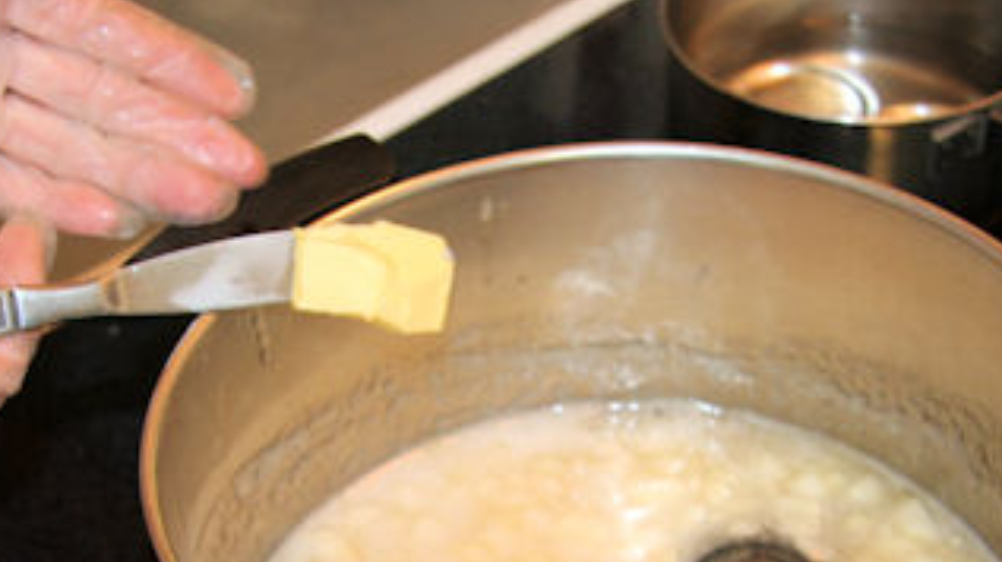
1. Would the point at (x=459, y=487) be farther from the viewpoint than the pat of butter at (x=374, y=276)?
Yes
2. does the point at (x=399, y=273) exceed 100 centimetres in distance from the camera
No
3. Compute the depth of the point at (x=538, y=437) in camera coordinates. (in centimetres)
Roughly 92.5 centimetres.
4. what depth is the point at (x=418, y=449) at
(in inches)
About 36.2 inches from the camera.
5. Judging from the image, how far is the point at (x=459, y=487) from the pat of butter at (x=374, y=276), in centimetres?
Roughly 17.1 centimetres.
